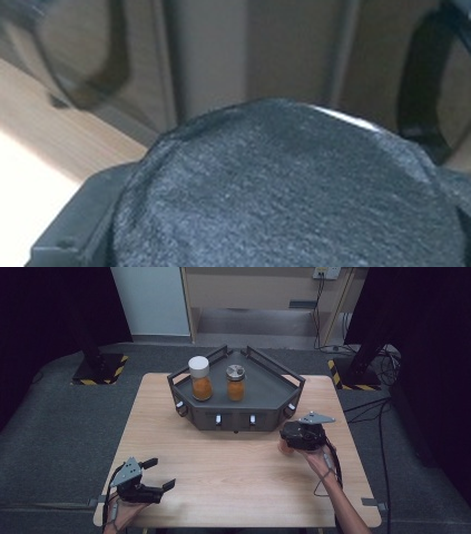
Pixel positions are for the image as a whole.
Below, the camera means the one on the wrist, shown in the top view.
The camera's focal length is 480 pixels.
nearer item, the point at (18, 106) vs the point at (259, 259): point at (259, 259)
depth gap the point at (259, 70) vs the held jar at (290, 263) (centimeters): 8
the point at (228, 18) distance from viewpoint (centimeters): 14
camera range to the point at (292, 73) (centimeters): 15
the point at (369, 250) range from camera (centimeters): 7
